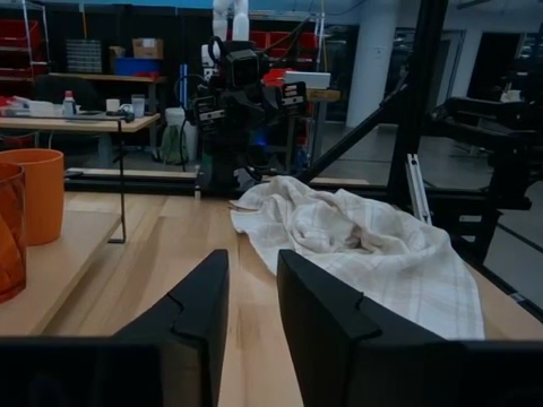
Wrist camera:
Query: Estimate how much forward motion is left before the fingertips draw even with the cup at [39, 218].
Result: Approximately 28.9 cm.
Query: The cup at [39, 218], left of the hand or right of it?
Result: Hmm, left.
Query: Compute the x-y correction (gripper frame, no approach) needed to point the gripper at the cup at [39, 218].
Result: Go 22.5 cm left and 9.9 cm down.
